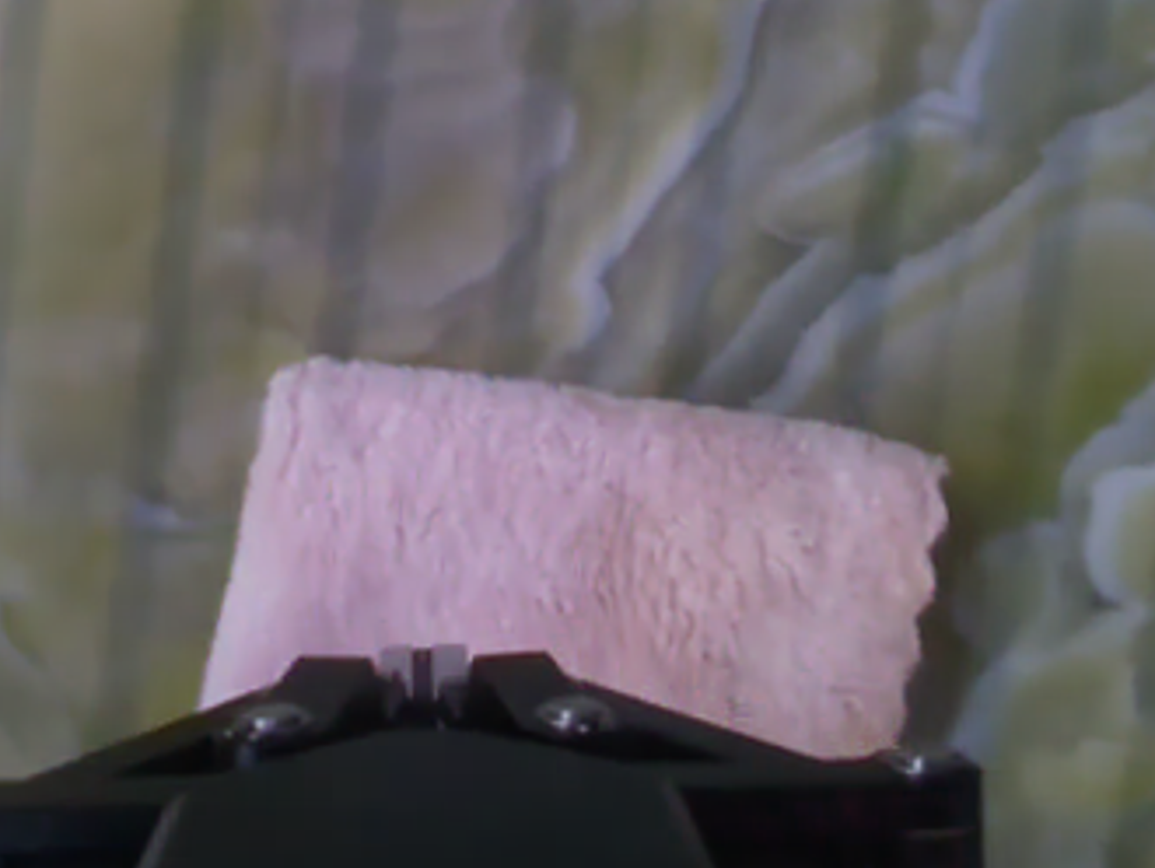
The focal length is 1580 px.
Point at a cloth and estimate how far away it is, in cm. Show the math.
Pixel: (649, 537)
Edge pixels: (238, 530), (932, 587)
Apparent size = √((932 - 238)² + (587 - 530)²) = 696 px
True size ≈ 13.5 cm
Depth = focal length × true size / apparent size = 1580 × 13.5 / 696 = 30.6 cm
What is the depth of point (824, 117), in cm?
35.9
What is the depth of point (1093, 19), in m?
0.36
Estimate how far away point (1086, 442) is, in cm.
36.4
